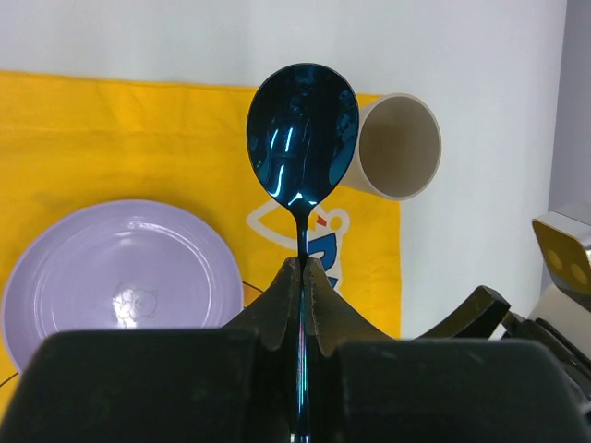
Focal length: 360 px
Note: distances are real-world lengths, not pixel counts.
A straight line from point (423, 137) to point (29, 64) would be 34.2 cm long.
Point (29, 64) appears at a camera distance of 29.8 cm.
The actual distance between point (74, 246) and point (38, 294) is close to 4.9 cm.
